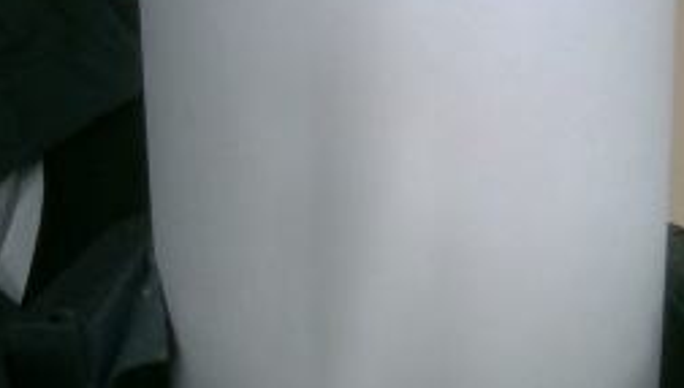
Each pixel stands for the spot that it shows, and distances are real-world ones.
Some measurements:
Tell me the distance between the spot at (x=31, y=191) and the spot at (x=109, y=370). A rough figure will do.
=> 0.24m
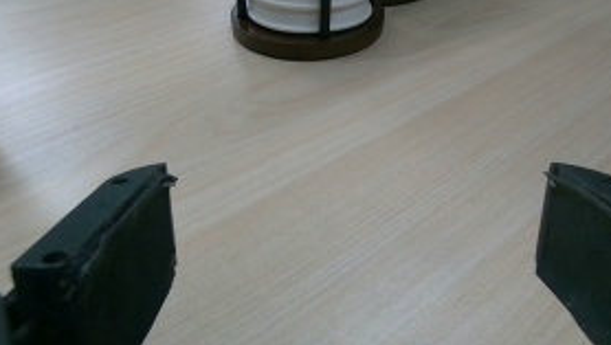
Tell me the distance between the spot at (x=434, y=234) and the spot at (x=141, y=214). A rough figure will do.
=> 0.14m
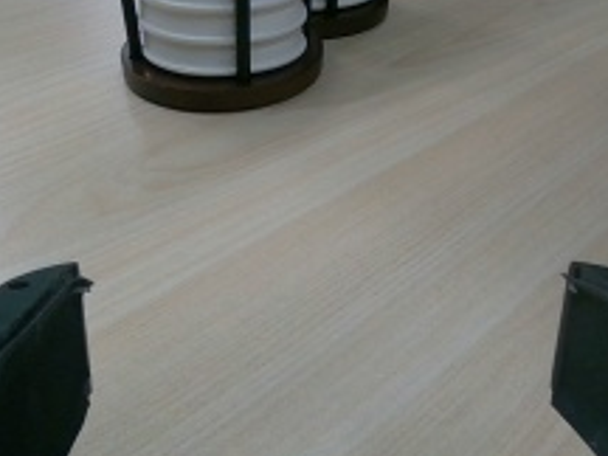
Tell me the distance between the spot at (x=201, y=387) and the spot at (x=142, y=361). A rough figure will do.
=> 0.02m
